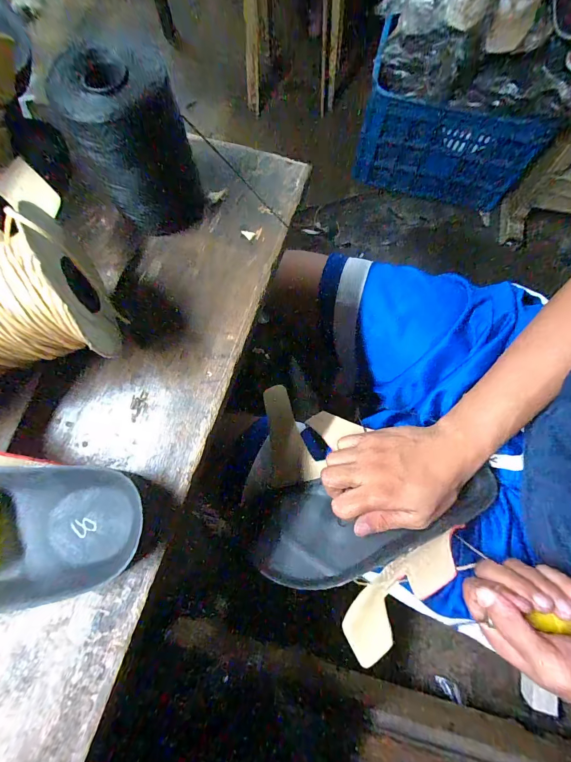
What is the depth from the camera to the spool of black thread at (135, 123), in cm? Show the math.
Edges: (90, 36), (154, 236)
True span parallel to the image plane ≈ 16.9 cm
Apparent span = √((154 − 90)² + (236 − 36)²) = 210 px
Focal length ≈ 330 px
Distance = focal length × true span ÷ apparent span = 330 × 16.9 ÷ 210 = 26.6 cm
